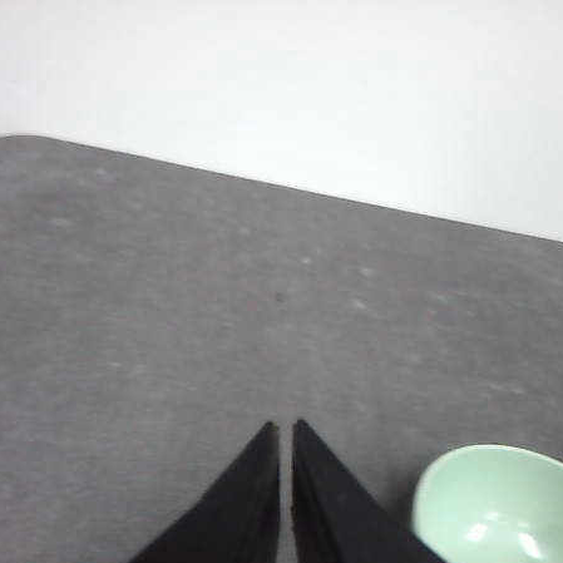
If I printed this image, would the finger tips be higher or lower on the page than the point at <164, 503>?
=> Higher
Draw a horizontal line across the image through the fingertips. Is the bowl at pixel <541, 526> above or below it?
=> Below
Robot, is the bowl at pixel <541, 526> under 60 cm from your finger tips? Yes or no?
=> Yes
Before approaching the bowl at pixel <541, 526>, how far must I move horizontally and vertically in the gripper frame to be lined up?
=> 14.2 cm right and 16.0 cm down
